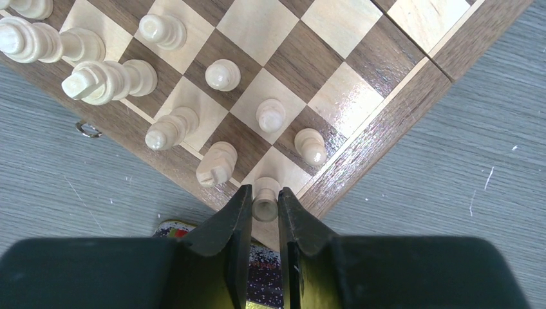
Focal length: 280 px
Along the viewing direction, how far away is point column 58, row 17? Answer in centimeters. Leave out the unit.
13.8
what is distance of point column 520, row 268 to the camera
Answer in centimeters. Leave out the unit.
21.6
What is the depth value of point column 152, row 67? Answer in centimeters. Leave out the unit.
14.6
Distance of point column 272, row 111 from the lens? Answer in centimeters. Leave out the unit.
12.8
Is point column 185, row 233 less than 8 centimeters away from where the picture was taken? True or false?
false
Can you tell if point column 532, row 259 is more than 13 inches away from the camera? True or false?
false
